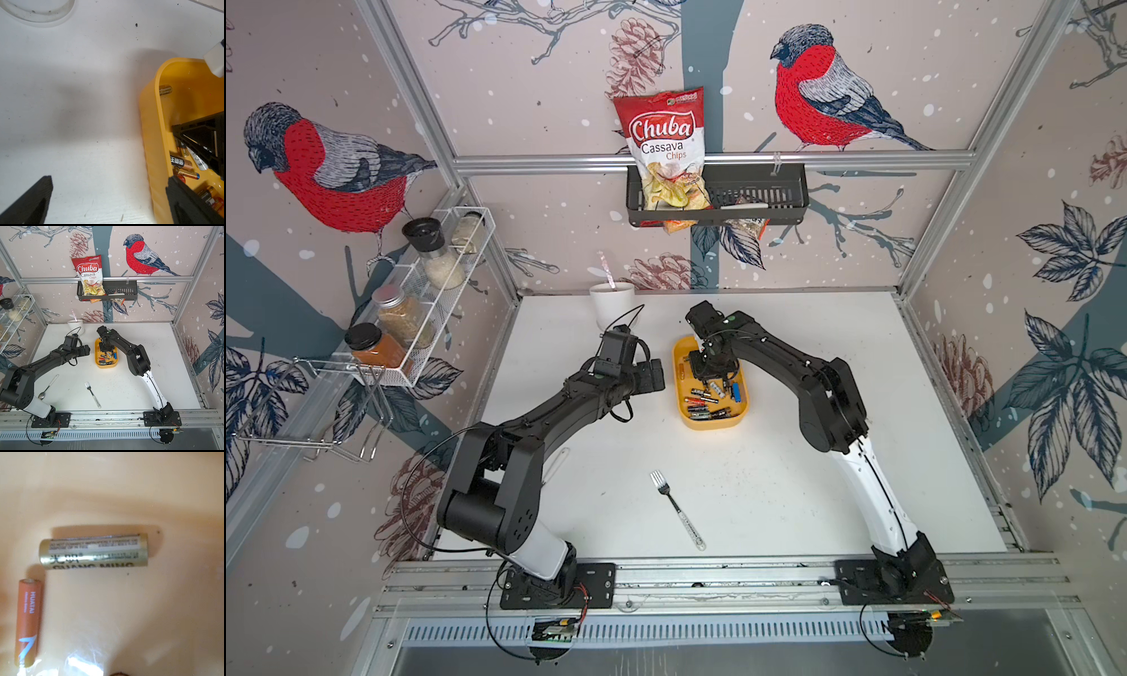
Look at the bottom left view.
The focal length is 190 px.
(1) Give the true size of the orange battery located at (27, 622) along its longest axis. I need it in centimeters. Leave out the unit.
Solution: 4.5
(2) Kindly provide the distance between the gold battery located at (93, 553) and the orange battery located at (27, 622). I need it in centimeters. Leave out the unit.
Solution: 4.8
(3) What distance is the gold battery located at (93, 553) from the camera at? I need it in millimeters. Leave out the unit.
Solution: 79
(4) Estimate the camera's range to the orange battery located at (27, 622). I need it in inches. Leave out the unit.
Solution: 3.7
